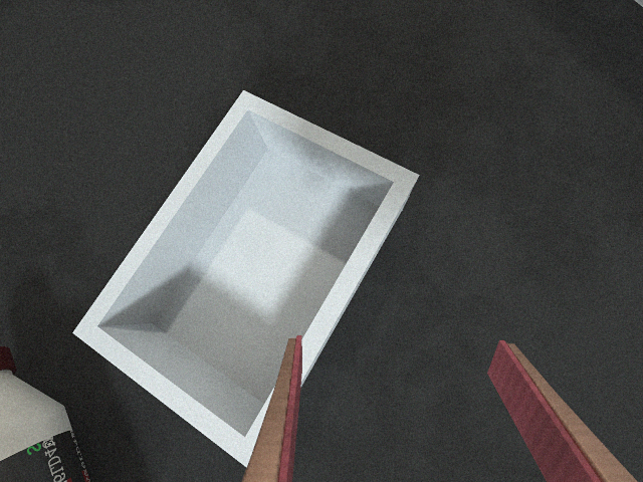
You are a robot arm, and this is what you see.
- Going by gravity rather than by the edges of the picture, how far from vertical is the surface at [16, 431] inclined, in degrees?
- about 26 deg
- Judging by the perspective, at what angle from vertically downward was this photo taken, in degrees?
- about 14 deg
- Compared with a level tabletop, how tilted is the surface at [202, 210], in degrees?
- about 90 deg
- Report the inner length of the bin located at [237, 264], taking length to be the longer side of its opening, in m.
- about 0.129 meters
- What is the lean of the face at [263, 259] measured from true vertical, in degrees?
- about 90 deg
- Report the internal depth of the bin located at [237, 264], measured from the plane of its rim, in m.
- about 0.041 meters
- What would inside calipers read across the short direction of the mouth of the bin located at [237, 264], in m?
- about 0.086 meters
